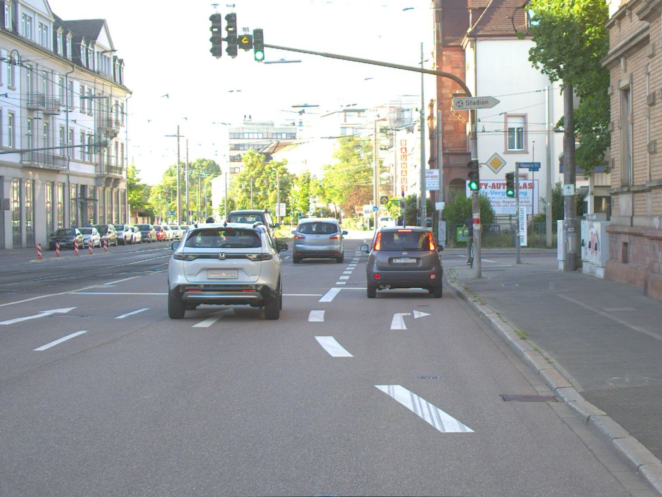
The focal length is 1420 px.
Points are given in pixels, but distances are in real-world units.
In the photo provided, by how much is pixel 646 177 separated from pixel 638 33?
334 cm

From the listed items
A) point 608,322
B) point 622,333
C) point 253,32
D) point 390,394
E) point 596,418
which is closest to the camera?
point 596,418

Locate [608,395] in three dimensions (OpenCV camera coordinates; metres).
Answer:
(2.39, 1.26, 12.21)

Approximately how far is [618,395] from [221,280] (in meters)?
10.3

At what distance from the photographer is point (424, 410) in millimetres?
11353

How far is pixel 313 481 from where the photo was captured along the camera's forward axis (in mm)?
8300

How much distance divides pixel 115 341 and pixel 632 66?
18155mm

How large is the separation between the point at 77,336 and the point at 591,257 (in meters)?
23.6

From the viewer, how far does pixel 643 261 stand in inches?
1204

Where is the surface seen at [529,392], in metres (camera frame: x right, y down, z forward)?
(1.78, 1.28, 12.68)

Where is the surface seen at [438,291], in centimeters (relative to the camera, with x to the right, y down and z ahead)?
(236, 94, 3095)

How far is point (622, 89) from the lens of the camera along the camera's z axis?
3315 centimetres

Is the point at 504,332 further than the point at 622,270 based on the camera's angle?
No

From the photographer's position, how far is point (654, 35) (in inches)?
1109

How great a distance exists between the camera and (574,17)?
117 feet

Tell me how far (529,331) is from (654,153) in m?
12.3

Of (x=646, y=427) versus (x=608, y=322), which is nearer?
(x=646, y=427)

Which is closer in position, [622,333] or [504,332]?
[622,333]

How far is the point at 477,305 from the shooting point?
86.4 ft

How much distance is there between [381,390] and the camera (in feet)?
42.0

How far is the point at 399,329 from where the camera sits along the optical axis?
66.1 feet

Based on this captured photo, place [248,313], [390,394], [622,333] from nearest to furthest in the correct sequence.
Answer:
[390,394] → [622,333] → [248,313]

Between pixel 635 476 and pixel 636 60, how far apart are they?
23750mm
